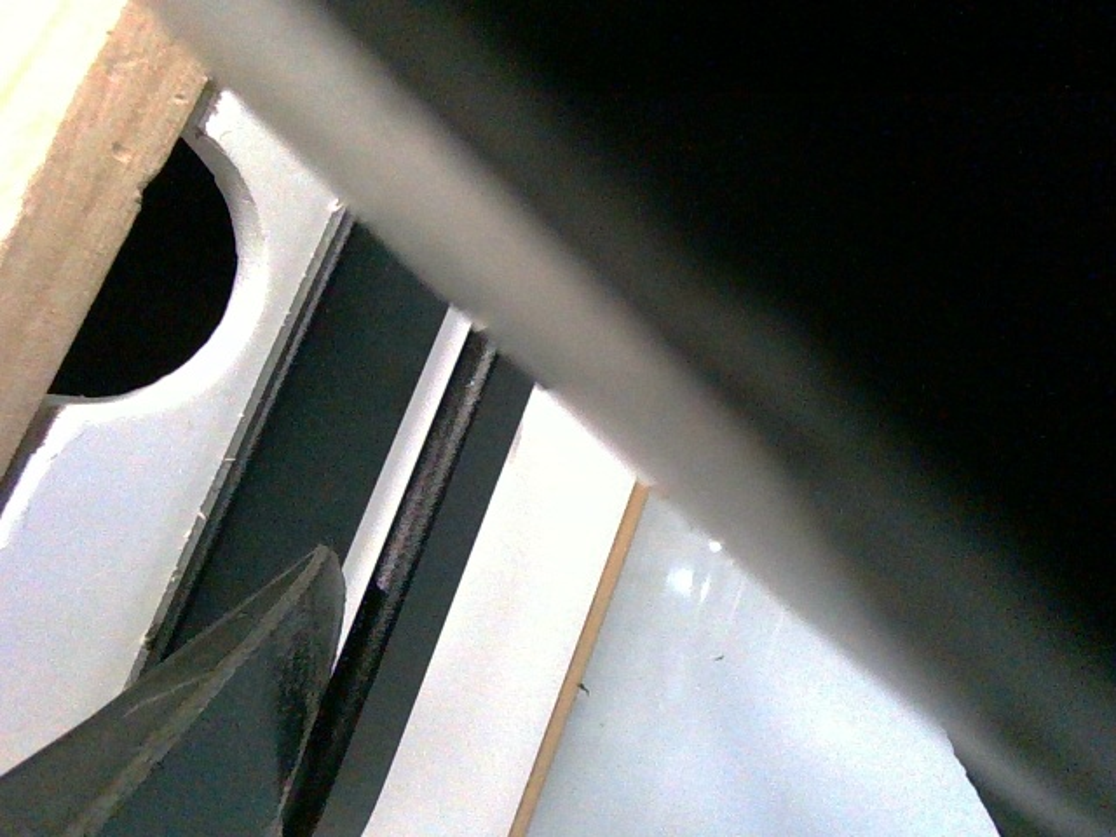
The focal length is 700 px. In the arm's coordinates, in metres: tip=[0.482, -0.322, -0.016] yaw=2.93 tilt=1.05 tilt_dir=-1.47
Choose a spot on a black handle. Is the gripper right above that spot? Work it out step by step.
Black handle: pixel (421, 543)
Spot straight below the gripper: (794, 676)
Offset right in the picture ~ -0.018 m
Offset up in the picture ~ 0.001 m
Picture right, in the arm's axes = (cos(yaw), sin(yaw)) = (cos(2.93), sin(2.93)) = (-0.978, 0.210)
Picture up, in the arm's axes = (-sin(yaw), cos(yaw)) = (-0.210, -0.978)
Move = offset right * picture right + offset up * picture up = -0.018 * (-0.978, 0.210) + 0.001 * (-0.210, -0.978) = (0.017, -0.005) m
Goal = tip + move = (0.482, -0.322) + (0.017, -0.005) = (0.499, -0.327) m
Length of the move = sqrt(0.017**2 + (-0.005)**2) = 0.018 m
Lined up (within 0.02 m)? 0.018 < 0.02, so yes
